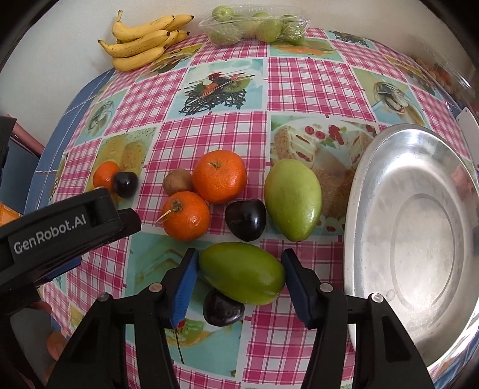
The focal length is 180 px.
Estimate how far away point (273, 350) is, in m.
0.104
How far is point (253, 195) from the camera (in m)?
0.145
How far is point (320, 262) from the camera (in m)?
0.120
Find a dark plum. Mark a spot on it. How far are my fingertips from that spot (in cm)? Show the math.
Where the fingertips would meet: at (240, 256), depth ≈ 12.9 cm
Dark plum: at (245, 217), depth ≈ 11.8 cm
Forward = object depth − fingertip depth = 11.8 − 12.9 = -1.1 cm
Right of the fingertips ≈ 0.3 cm
Down from the fingertips ≈ -2.9 cm
Straight-line distance = √(forward² + right² + down²) = √((-1.1)² + 0.3² + (-2.9)²) = 3.1 cm
